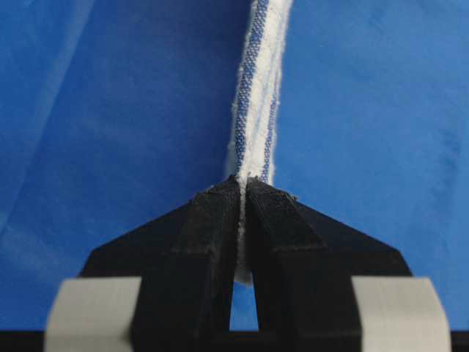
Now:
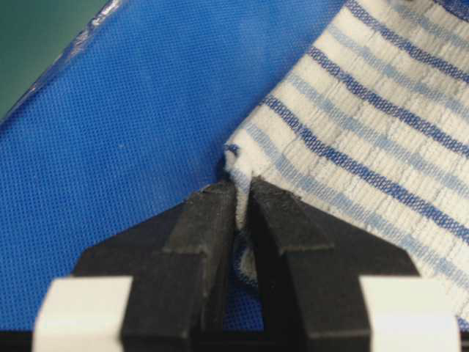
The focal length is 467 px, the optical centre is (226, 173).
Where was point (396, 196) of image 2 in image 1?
out of view
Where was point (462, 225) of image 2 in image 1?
out of view
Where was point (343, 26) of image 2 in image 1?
out of view
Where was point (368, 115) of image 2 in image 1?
out of view
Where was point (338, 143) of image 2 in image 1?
out of view
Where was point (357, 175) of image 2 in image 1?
out of view
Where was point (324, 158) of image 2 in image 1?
out of view
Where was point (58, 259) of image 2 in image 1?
out of view
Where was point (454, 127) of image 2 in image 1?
out of view
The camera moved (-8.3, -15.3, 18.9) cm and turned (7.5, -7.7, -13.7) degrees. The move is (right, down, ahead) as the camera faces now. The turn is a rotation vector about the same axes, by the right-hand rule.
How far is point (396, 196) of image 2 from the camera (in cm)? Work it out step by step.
Same point in image 1: out of view, so can't triangulate
Estimated depth ≈ 16.1 cm
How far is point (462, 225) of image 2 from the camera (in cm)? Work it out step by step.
Same point in image 1: out of view, so can't triangulate
Estimated depth ≈ 15.8 cm
